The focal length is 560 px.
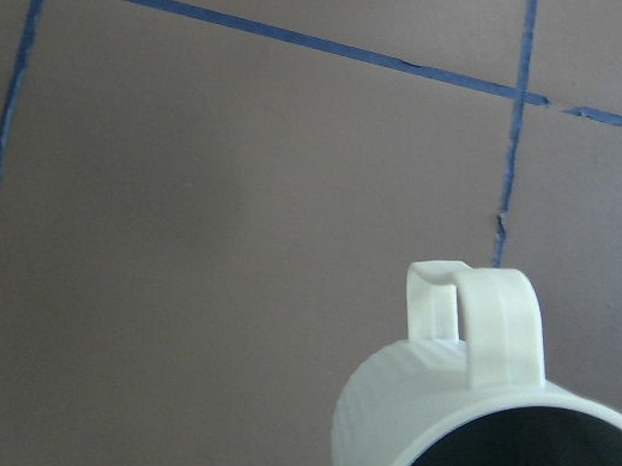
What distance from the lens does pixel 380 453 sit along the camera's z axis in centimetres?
15.4

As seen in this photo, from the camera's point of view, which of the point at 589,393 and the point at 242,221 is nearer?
the point at 242,221

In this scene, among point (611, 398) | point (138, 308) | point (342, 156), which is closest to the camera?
point (138, 308)

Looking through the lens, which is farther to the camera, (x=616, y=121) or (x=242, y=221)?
(x=616, y=121)

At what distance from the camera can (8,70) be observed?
0.414 metres

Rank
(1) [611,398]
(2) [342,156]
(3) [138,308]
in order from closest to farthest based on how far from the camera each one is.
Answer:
(3) [138,308] → (2) [342,156] → (1) [611,398]

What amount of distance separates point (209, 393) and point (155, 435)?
0.049 metres

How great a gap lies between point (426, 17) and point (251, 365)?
32.6 cm

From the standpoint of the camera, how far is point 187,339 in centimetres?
42.8

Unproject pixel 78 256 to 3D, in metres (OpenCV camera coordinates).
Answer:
(-0.174, 0.018, 0.417)

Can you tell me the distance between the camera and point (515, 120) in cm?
48.5

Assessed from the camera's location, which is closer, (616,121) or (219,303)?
(219,303)

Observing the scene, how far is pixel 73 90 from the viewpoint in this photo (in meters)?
0.422

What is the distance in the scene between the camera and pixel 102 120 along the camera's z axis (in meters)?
0.425

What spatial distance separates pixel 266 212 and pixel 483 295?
0.952 ft

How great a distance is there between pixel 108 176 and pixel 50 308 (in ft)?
0.348

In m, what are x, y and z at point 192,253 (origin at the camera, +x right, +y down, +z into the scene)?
(-0.092, 0.016, 0.432)

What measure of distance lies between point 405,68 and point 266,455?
333 millimetres

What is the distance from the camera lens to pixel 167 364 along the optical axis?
0.425 m

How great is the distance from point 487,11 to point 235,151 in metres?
0.256

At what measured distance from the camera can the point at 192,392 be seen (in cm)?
42.7

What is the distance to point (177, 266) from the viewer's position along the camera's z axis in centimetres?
42.9

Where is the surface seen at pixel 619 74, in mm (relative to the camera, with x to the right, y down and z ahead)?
(282, -145, 506)
